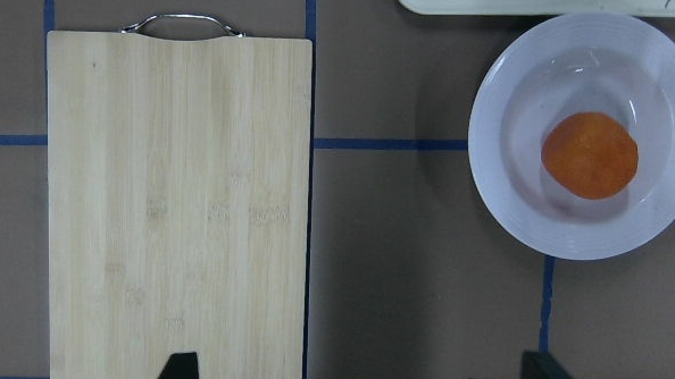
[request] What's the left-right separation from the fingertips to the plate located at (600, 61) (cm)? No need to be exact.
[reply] right: 25 cm
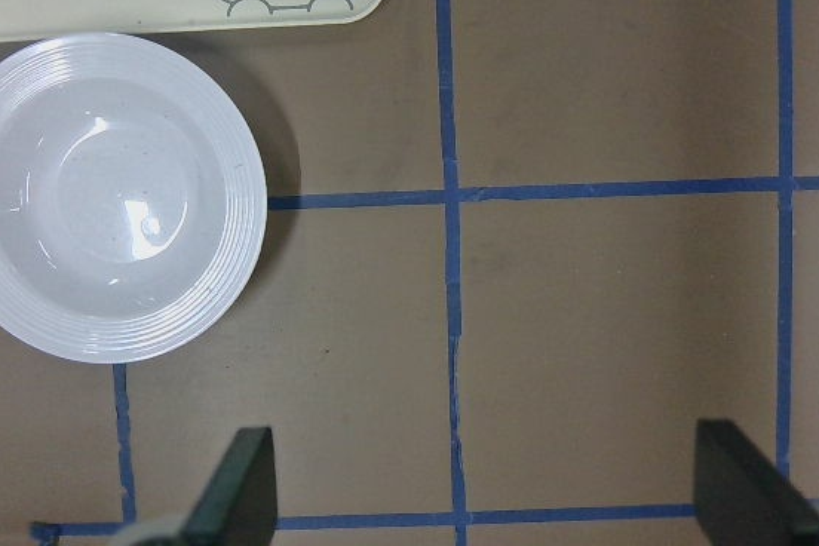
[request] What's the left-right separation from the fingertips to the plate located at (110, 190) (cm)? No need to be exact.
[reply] left: 24 cm
